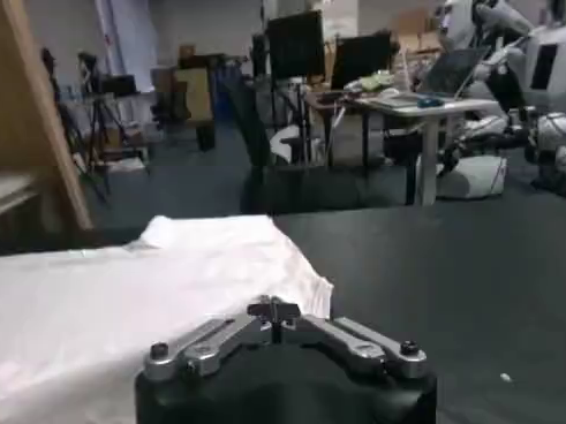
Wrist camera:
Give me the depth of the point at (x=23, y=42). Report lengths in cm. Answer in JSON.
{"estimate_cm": 89.8}

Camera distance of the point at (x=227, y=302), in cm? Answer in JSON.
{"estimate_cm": 36.7}

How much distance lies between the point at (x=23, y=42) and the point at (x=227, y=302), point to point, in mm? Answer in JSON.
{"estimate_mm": 956}

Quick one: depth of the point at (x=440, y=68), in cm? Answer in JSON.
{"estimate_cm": 190.5}

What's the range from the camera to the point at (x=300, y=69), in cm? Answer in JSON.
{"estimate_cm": 222.5}

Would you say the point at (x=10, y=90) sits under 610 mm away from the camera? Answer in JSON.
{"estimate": false}

